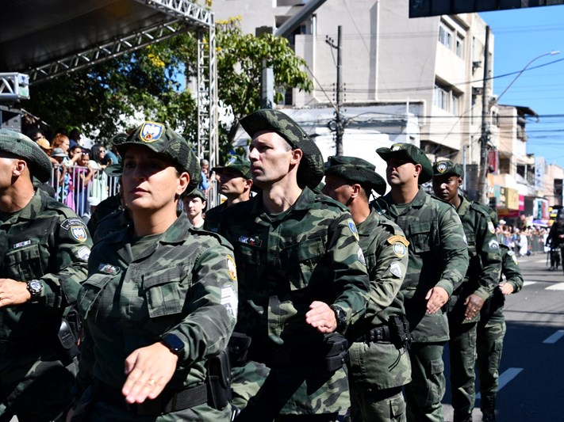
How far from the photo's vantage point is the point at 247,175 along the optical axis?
24.0ft

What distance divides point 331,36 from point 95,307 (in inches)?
1669

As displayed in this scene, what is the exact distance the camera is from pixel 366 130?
38642 millimetres

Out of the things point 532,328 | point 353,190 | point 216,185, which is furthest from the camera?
point 216,185

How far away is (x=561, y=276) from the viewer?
973 inches

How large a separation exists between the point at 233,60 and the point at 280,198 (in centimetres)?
1938

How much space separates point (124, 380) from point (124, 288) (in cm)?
33

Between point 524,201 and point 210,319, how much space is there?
74.2 m

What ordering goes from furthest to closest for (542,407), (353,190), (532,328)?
(532,328) > (542,407) > (353,190)

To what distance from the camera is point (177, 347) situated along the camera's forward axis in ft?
8.31

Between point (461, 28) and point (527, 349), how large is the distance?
3921 cm

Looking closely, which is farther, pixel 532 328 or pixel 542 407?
pixel 532 328

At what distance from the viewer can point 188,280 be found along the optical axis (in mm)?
2999

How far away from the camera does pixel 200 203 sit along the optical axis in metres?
7.89

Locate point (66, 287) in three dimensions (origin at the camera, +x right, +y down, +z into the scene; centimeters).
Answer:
(-109, 38, 419)

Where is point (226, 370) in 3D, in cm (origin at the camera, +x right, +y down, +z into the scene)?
(-20, 59, 306)

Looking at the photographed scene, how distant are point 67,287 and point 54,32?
527 inches

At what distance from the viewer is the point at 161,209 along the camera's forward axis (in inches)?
123

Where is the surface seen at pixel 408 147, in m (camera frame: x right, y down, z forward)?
(0.91, -0.46, 6.01)

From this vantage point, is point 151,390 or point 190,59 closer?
point 151,390

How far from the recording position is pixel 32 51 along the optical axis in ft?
56.5

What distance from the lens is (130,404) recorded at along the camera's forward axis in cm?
296
